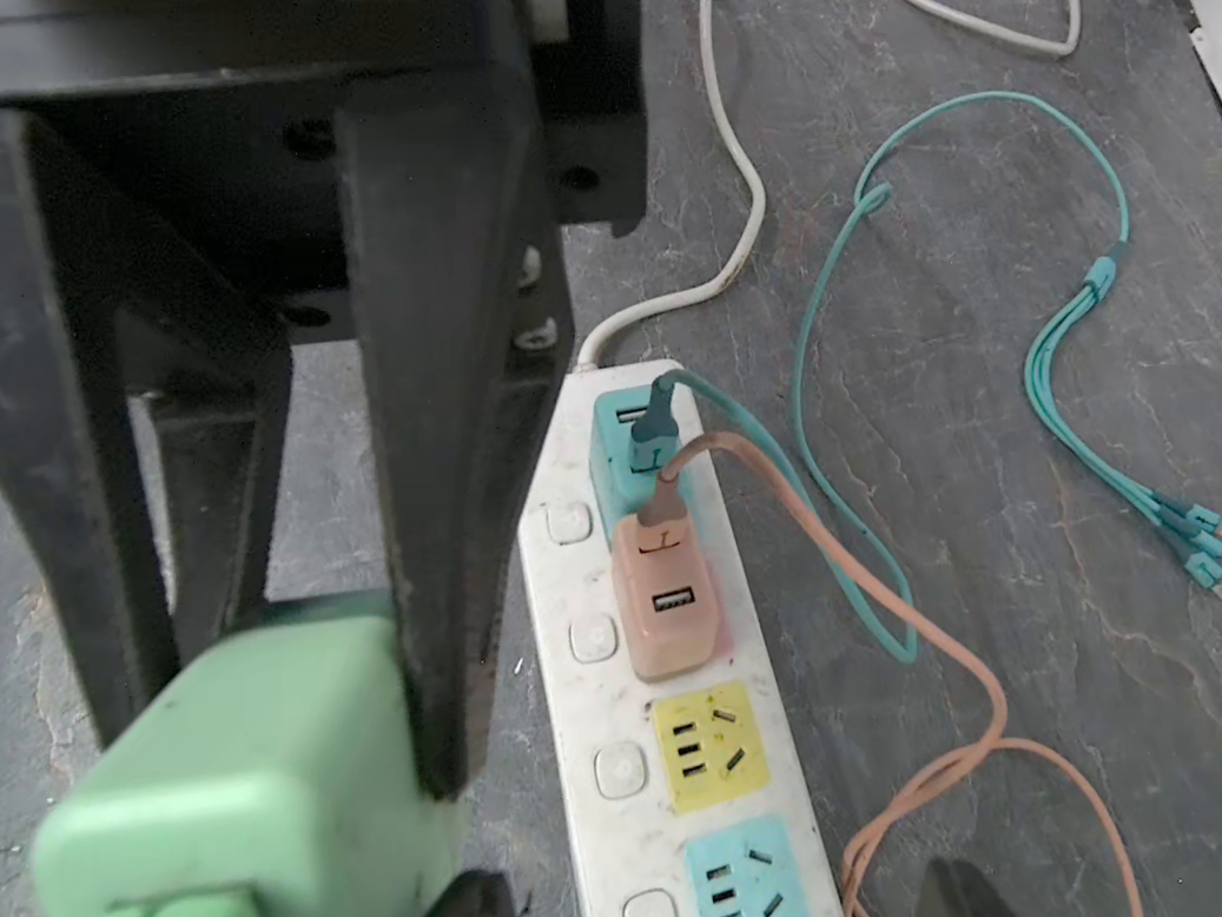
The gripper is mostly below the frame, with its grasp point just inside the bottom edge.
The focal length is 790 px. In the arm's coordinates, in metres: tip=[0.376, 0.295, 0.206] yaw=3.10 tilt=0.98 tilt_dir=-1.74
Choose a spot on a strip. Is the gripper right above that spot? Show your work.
Strip: pixel (647, 850)
Going straight down, the gripper lands at: (609, 911)
Error right in the image: about 0.010 m
Error up in the image: about 0.016 m
Image right, in the arm's axes = (cos(yaw), sin(yaw)) = (cos(3.10), sin(3.10)) = (-0.999, 0.042)
Image up, in the arm's axes = (-sin(yaw), cos(yaw)) = (-0.042, -0.999)
Move = error right * image right + error up * image up = 0.010 * (-0.999, 0.042) + 0.016 * (-0.042, -0.999) = (-0.011, -0.016) m
New position = tip + move = (0.376, 0.295) + (-0.011, -0.016) = (0.365, 0.279) m
Distance to move = sqrt((-0.011)^2 + (-0.016)^2) = 0.019 m
Lined up (within 0.02 m)? 0.019 < 0.02, so yes
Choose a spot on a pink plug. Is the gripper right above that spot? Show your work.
Pink plug: pixel (671, 606)
Going straight down, the gripper lands at: (609, 911)
Error right in the image: about 0.009 m
Error up in the image: about 0.075 m
Image right, in the arm's axes = (cos(yaw), sin(yaw)) = (cos(3.10), sin(3.10)) = (-0.999, 0.042)
Image up, in the arm's axes = (-sin(yaw), cos(yaw)) = (-0.042, -0.999)
Move = error right * image right + error up * image up = 0.009 * (-0.999, 0.042) + 0.075 * (-0.042, -0.999) = (-0.012, -0.075) m
New position = tip + move = (0.376, 0.295) + (-0.012, -0.075) = (0.364, 0.220) m
Distance to move = sqrt((-0.012)^2 + (-0.075)^2) = 0.076 m
Lined up (within 0.02 m)? 0.076 >= 0.02, so no
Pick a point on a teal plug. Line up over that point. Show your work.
Teal plug: pixel (625, 449)
Going straight down, the gripper lands at: (609, 911)
Error right in the image: about -0.008 m, after correcting for the viewing angle (in raw pixels, the point is right of the landing spot)
Error up in the image: about 0.123 m
Image right, in the arm's axes = (cos(yaw), sin(yaw)) = (cos(3.10), sin(3.10)) = (-0.999, 0.042)
Image up, in the arm's axes = (-sin(yaw), cos(yaw)) = (-0.042, -0.999)
Move = error right * image right + error up * image up = -0.008 * (-0.999, 0.042) + 0.123 * (-0.042, -0.999) = (0.003, -0.123) m
New position = tip + move = (0.376, 0.295) + (0.003, -0.123) = (0.379, 0.172) m
Distance to move = sqrt(0.003^2 + (-0.123)^2) = 0.123 m
Lined up before the move (within 0.02 m)? 0.123 >= 0.02, so no
